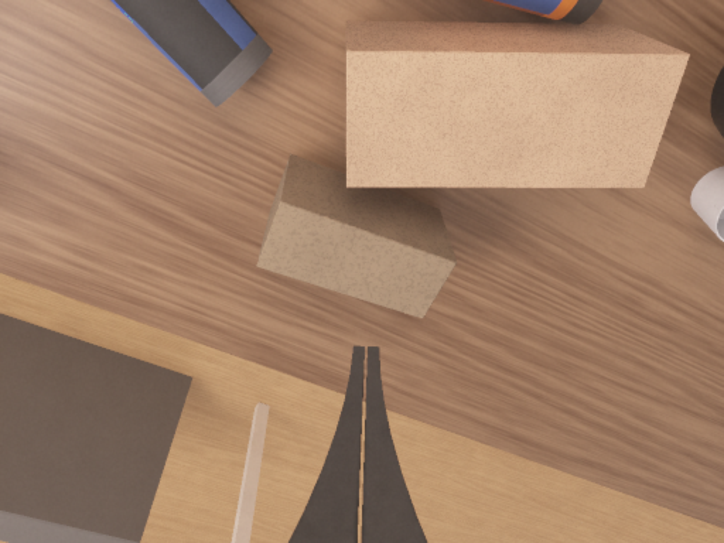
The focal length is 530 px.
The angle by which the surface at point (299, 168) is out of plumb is 0 deg.
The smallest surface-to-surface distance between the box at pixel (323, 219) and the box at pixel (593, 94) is 0.033 m.
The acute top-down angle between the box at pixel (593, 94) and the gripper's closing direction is 0 deg.
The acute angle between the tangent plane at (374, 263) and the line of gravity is 90 deg.
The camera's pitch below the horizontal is 56 deg.
